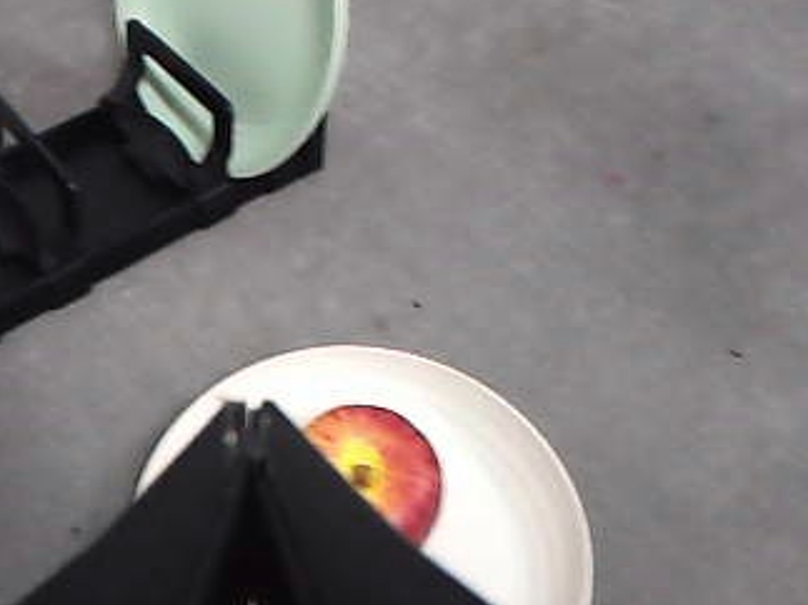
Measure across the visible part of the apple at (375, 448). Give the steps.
Actual span ~ 6.9 cm
Opposite edges: (334, 408), (437, 510)
Span in pixels = sqrt((437 - 334)**2 + (510 - 408)**2) = 145 px
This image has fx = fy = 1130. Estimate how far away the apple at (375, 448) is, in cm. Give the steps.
Distance from the camera = focal length * actual span / span in pixels = 1130 * 6.9 / 145 = 53.8 cm
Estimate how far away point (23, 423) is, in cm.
57.3
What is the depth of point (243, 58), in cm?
66.0
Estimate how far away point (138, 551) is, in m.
0.094
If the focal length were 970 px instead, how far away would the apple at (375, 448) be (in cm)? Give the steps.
Distance from the camera = focal length * actual span / span in pixels = 970 * 6.9 / 145 = 46.2 cm
